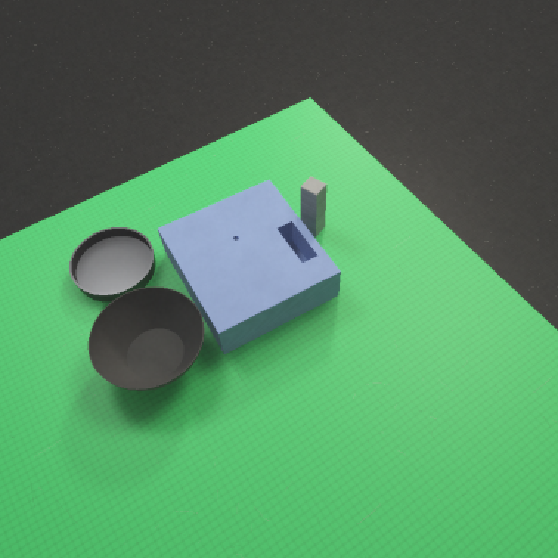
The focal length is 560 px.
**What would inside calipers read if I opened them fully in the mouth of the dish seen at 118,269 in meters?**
0.117 m

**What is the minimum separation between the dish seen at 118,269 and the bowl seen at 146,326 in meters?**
0.039 m

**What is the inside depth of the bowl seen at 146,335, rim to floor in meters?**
0.052 m

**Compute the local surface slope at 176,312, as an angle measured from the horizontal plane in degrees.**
53°

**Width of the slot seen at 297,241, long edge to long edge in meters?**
0.025 m

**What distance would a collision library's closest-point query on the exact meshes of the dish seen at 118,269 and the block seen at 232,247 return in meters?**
0.016 m

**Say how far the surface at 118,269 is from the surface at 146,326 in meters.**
0.115 m

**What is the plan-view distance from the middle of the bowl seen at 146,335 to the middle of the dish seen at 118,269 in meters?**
0.166 m

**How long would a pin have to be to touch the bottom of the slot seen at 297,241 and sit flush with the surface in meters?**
0.046 m

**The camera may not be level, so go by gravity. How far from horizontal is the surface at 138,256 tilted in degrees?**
0°

